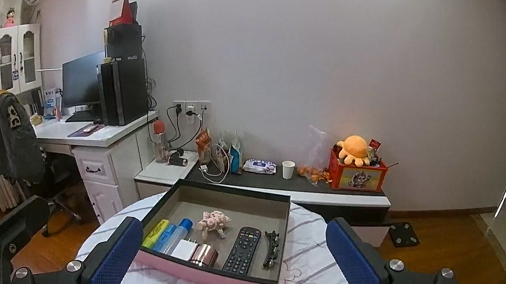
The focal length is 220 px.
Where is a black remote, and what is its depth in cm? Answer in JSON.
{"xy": [239, 259], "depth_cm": 36.7}
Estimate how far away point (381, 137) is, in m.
1.174
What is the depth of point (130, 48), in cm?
105.5
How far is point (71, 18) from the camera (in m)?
1.193
